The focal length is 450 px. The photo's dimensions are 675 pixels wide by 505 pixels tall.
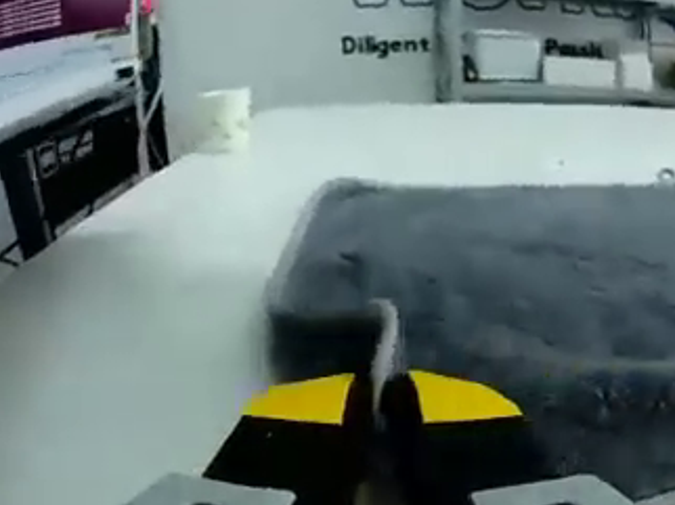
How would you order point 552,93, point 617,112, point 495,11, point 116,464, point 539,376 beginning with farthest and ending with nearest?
point 495,11 > point 552,93 > point 617,112 > point 539,376 > point 116,464

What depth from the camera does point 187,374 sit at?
188 mm

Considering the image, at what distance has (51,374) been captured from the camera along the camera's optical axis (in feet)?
0.593

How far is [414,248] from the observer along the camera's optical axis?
0.890 feet

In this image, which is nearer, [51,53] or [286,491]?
[286,491]

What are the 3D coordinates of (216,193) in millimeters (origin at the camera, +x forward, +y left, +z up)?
(428, 120, 55)

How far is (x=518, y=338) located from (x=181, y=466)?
5.78 inches

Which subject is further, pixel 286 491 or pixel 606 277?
pixel 606 277

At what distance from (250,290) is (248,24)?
2.533 metres

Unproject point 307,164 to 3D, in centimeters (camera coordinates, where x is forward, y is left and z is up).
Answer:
(51.4, 3.6, 10.2)

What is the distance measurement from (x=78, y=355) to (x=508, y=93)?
2260mm

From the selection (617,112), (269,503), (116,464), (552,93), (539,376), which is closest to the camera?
(269,503)

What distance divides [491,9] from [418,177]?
2454 millimetres

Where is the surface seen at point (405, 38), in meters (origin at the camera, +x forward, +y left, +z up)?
(2.404, -0.396, 1.265)

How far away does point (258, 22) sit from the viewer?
2.343 meters

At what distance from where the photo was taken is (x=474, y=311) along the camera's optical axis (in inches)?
8.10

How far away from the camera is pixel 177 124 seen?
8.409 ft

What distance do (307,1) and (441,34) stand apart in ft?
2.724

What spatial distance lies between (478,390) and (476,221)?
0.224 m

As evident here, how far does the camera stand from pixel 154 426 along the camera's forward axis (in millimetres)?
158

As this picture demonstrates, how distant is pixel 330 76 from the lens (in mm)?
2514

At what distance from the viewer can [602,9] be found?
2.191 m

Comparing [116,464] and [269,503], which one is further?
[116,464]
